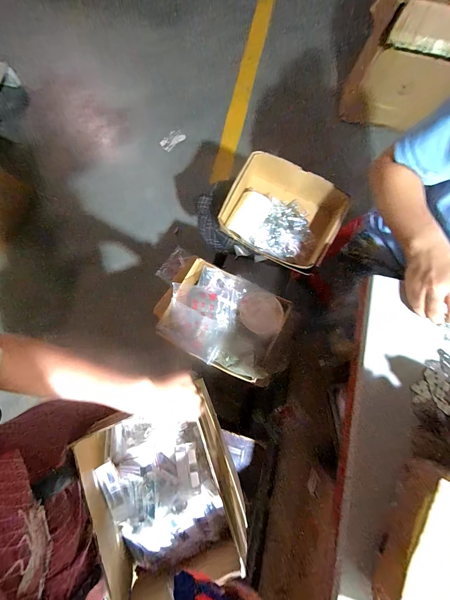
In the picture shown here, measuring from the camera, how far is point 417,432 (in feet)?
1.327

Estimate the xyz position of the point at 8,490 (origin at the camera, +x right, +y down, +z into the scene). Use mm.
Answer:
(-207, 183, 242)

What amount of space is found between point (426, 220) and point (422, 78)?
54.24 inches

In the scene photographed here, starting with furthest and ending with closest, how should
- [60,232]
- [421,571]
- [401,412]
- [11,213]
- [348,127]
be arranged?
[348,127]
[60,232]
[11,213]
[401,412]
[421,571]

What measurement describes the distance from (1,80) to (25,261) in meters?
0.952

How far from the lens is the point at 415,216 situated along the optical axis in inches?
17.65

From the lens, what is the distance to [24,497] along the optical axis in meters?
0.260

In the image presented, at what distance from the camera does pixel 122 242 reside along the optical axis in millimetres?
1428

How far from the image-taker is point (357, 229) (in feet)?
2.505

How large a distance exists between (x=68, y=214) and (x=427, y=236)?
1.529m

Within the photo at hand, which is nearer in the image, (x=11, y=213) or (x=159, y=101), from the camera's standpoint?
(x=11, y=213)

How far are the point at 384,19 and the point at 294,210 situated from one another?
121.3 cm

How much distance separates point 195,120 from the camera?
1427 millimetres

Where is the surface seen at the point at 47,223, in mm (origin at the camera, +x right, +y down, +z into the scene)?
(-924, -399, 1317)

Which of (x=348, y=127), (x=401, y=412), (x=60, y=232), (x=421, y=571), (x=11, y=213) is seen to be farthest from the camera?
(x=348, y=127)

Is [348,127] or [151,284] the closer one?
[151,284]

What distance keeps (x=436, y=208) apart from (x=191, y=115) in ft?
4.590

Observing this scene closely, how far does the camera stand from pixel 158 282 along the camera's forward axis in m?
1.337

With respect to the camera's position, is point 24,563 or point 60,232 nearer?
point 24,563

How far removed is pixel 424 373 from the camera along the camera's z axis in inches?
16.79

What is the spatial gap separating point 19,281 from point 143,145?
1.003m

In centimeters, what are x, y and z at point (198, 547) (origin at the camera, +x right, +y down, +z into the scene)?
(-5.3, 48.9, 49.9)

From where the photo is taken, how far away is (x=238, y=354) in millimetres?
648
